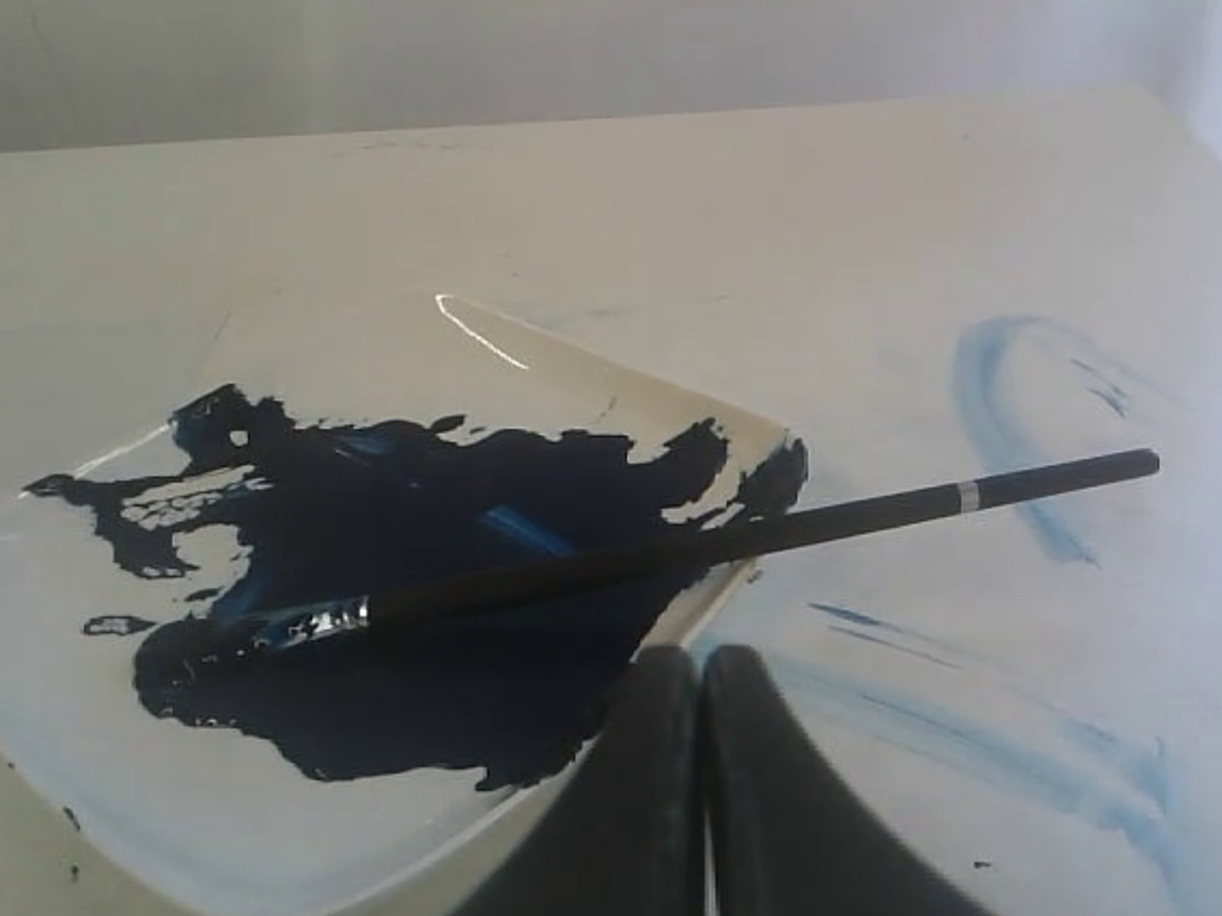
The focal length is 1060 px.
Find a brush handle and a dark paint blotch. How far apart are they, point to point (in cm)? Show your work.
Brush handle: at (688, 550), depth: about 34.8 cm
Dark paint blotch: at (343, 511), depth: about 39.3 cm
Offset in the image plane: about 12.7 cm
Depth offset = 39.3 - 34.8 = 4.5 cm
Distance = sqrt(offset in the image plane^2 + depth offset^2) = sqrt(12.7^2 + 4.5^2) = 13.5 cm
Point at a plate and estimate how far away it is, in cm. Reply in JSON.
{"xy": [419, 438], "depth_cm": 42.7}
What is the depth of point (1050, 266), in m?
0.507
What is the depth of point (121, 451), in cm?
42.4
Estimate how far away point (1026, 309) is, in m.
0.477
